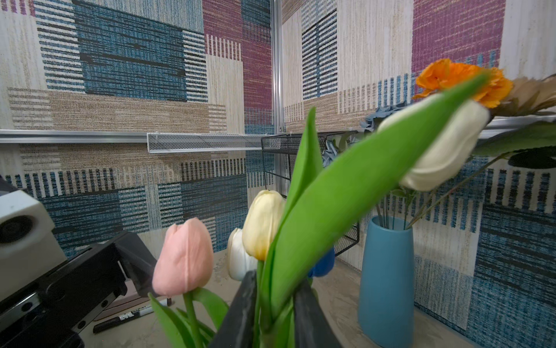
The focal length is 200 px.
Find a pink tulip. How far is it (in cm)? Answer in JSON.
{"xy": [184, 265], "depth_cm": 12.2}
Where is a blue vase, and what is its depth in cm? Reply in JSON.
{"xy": [387, 272], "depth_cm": 34.5}
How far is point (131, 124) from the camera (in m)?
0.591
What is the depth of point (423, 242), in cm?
46.1
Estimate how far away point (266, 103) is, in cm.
83.5
